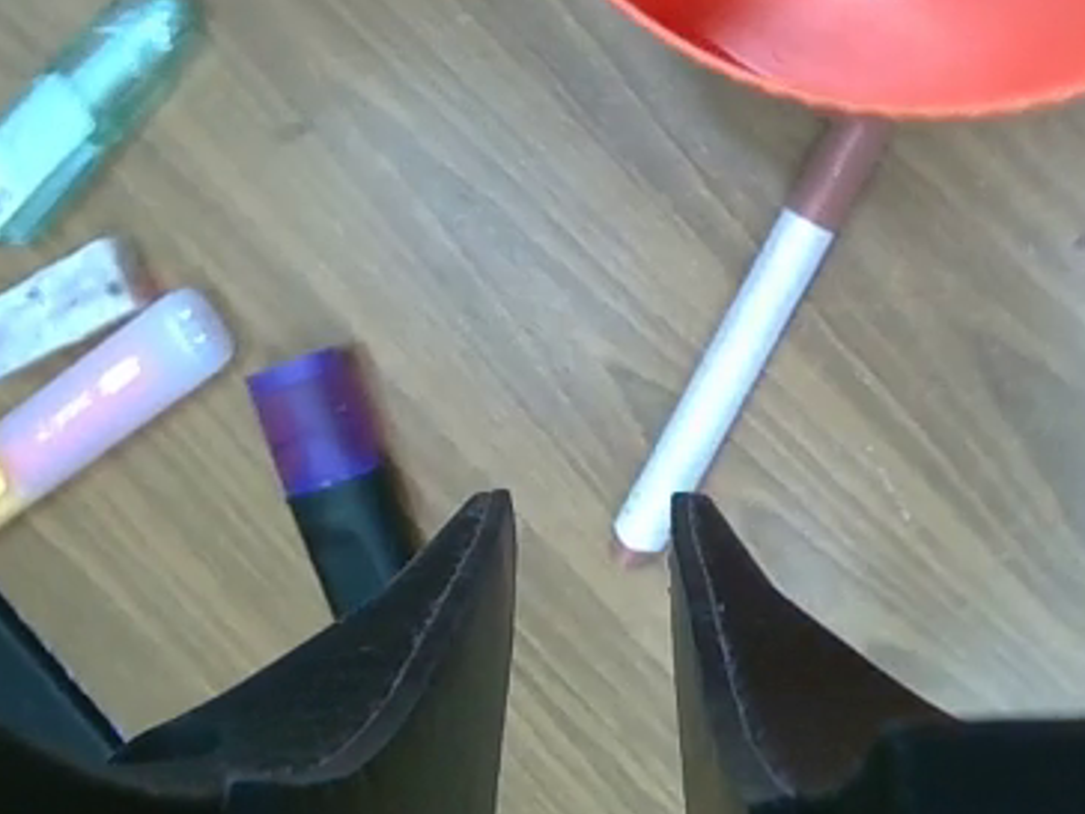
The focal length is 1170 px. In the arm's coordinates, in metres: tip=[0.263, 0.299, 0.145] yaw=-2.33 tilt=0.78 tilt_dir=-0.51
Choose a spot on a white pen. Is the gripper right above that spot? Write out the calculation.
White pen: at (740, 359)
Where the gripper would land: (742, 387)
Error right in the image ≈ -0.001 m
Error up in the image ≈ 0.006 m
Image right, in the arm's axes = (cos(yaw), sin(yaw)) = (cos(-2.33), sin(-2.33)) = (-0.688, -0.725)
Image up, in the arm's axes = (-sin(yaw), cos(yaw)) = (0.725, -0.688)
Move = error right × image right + error up × image up = -0.001 × (-0.688, -0.725) + 0.006 × (0.725, -0.688) = (0.005, -0.003) m
New position = tip + move = (0.263, 0.299) + (0.005, -0.003) = (0.268, 0.296) m
Distance to move = √(0.005² + (-0.003)²) = 0.006 m
Lined up (within 0.02 m)? 0.006 < 0.02, so yes
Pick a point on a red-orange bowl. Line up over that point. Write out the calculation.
Red-orange bowl: at (853, 4)
Where the gripper would land: (742, 387)
Error right in the image ≈ 0.026 m
Error up in the image ≈ 0.081 m
Image right, in the arm's axes = (cos(yaw), sin(yaw)) = (cos(-2.33), sin(-2.33)) = (-0.688, -0.725)
Image up, in the arm's axes = (-sin(yaw), cos(yaw)) = (0.725, -0.688)
Move = error right × image right + error up × image up = 0.026 × (-0.688, -0.725) + 0.081 × (0.725, -0.688) = (0.041, -0.075) m
New position = tip + move = (0.263, 0.299) + (0.041, -0.075) = (0.304, 0.224) m
Distance to move = √(0.041² + (-0.075)²) = 0.085 m
Lined up before the move (within 0.02 m)? 0.085 ≥ 0.02, so no
